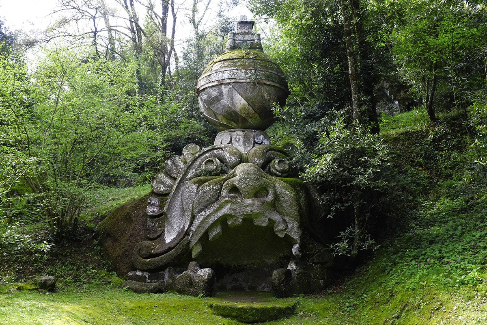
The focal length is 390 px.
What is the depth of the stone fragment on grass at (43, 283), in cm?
540.2
